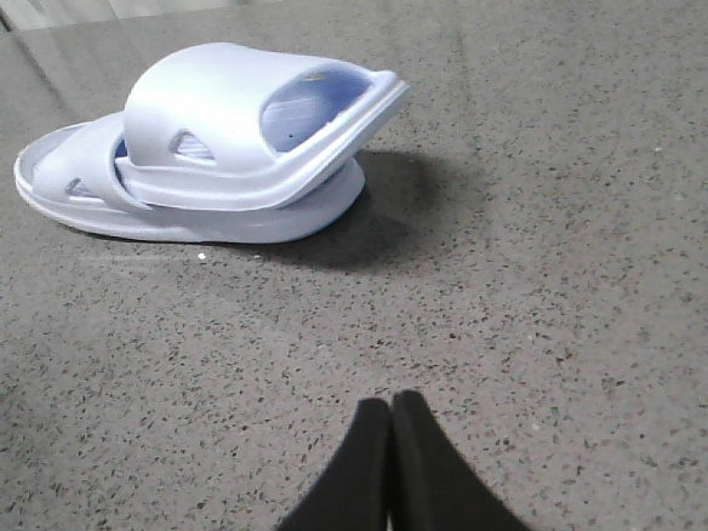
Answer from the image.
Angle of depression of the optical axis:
40 deg
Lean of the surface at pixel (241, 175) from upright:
13 deg
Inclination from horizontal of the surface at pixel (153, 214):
76 deg
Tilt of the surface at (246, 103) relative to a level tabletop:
15 deg
